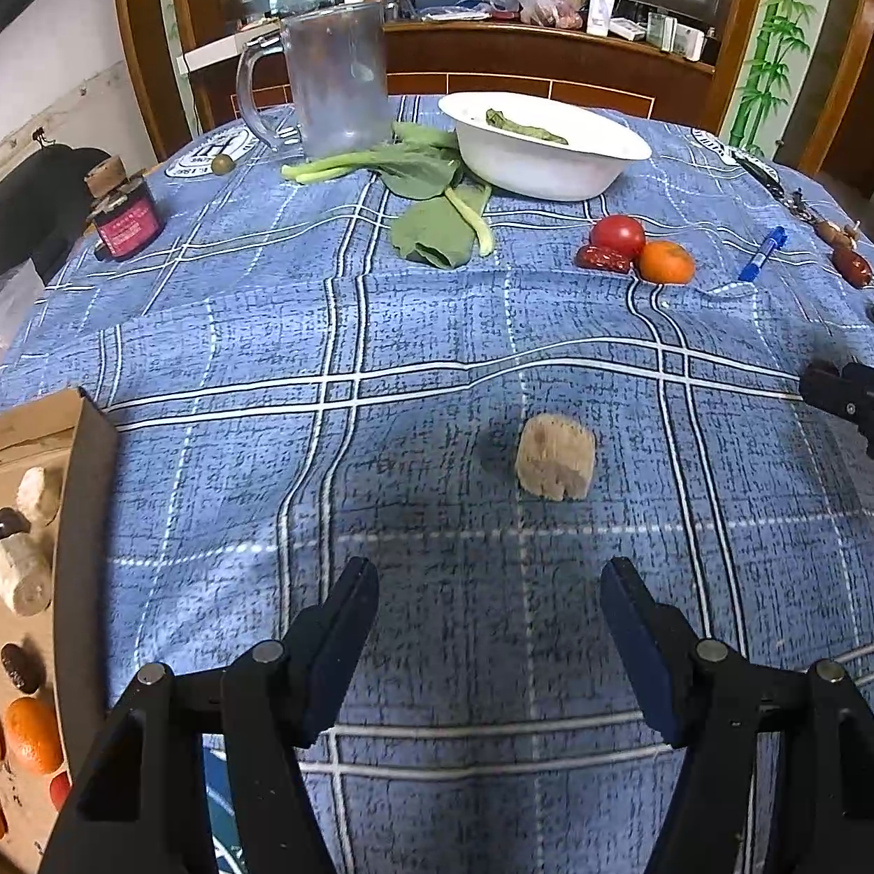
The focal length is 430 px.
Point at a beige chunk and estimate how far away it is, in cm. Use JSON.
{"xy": [556, 466], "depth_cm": 14.2}
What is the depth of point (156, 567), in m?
0.134
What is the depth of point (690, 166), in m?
0.324
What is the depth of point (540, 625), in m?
0.139
